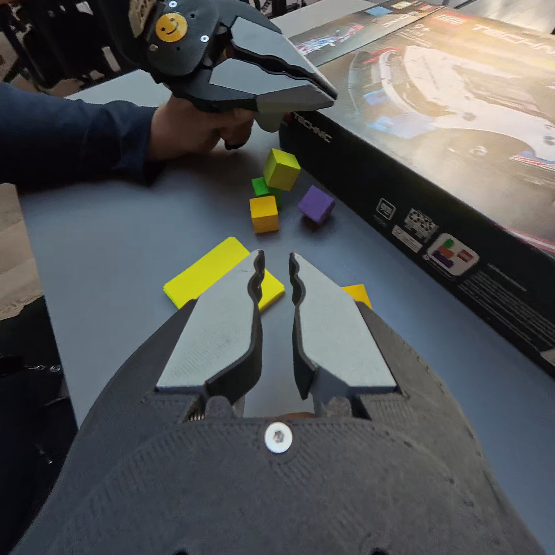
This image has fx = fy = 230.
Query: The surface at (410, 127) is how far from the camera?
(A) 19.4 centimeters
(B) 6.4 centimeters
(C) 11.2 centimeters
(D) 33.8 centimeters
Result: A
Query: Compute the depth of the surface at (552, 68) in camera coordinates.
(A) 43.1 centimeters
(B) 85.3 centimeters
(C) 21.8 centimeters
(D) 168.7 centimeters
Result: C
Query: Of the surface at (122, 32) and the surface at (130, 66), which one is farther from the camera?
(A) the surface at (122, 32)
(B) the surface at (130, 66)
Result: B
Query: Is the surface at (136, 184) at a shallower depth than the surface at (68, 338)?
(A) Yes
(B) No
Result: B
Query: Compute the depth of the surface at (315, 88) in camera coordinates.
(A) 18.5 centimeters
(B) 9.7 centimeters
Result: A
